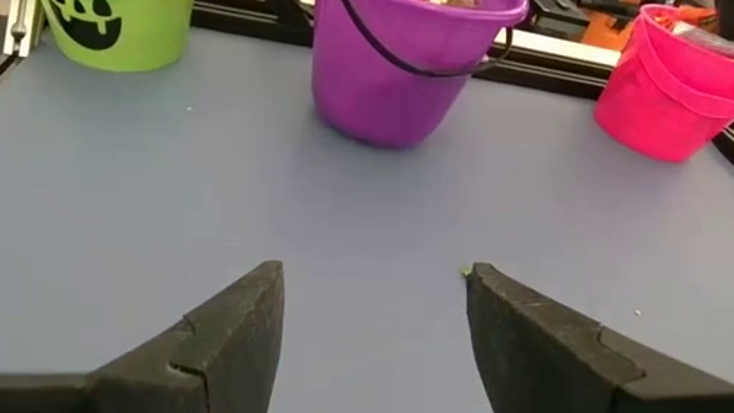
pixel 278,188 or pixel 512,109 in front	Pixel 278,188.
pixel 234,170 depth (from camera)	331 millimeters.
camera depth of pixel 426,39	305 millimeters.
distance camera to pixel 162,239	272 millimeters.
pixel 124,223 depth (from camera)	273 millimeters.
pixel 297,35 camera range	486 millimeters.
